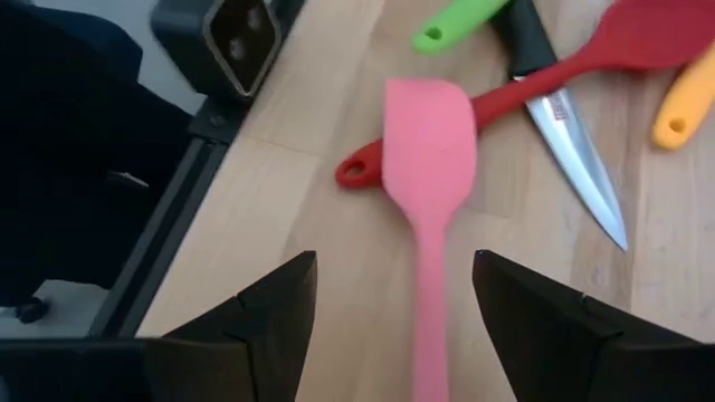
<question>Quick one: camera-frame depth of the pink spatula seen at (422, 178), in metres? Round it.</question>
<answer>about 0.14 metres</answer>
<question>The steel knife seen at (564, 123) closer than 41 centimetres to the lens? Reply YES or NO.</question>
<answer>YES</answer>
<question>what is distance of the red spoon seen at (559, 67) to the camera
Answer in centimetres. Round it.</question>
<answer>about 16 centimetres</answer>
